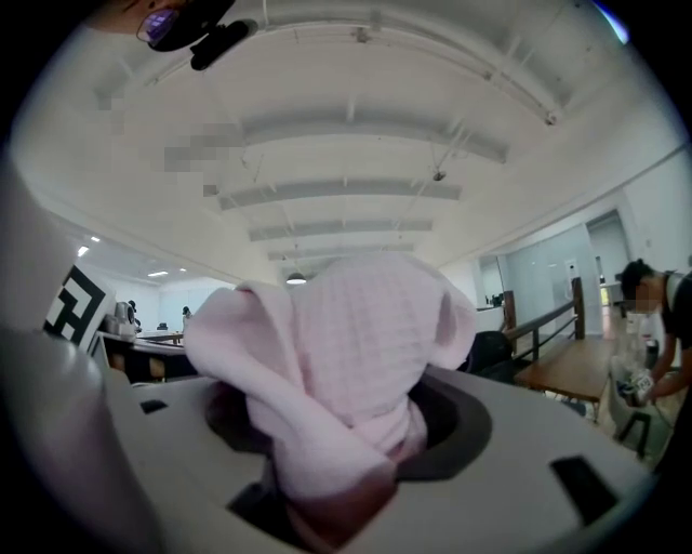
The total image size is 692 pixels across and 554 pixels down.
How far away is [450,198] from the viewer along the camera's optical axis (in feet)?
10.812

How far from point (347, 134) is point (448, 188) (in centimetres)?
272.8

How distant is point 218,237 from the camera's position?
305.3 cm

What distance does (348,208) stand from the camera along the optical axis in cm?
374.0

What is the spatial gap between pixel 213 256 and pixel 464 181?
18.813ft

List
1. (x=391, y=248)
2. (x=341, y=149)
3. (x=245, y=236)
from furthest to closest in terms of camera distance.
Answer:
1. (x=391, y=248)
2. (x=245, y=236)
3. (x=341, y=149)

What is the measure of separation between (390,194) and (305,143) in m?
2.011

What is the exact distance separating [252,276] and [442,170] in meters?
5.117

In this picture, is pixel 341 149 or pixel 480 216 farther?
pixel 480 216

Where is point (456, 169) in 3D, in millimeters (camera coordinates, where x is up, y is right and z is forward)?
(2166, 2138, 2518)

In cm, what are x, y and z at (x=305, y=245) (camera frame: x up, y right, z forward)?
(103.2, -132.0, 484.2)

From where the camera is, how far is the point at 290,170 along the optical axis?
253.4cm

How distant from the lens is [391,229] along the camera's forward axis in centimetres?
441.9

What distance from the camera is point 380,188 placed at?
3.162 meters

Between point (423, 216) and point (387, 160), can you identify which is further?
point (423, 216)

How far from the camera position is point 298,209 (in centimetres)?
355.5

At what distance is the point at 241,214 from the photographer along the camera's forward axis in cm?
325.0

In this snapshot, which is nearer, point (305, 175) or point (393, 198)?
point (305, 175)

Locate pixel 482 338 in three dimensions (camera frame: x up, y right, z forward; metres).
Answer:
(-0.272, 0.614, 0.599)

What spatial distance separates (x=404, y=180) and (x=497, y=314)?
3.210m

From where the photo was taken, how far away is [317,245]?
194.68 inches

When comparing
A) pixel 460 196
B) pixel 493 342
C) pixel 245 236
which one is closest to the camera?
pixel 493 342

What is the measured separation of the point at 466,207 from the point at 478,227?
2.068 ft
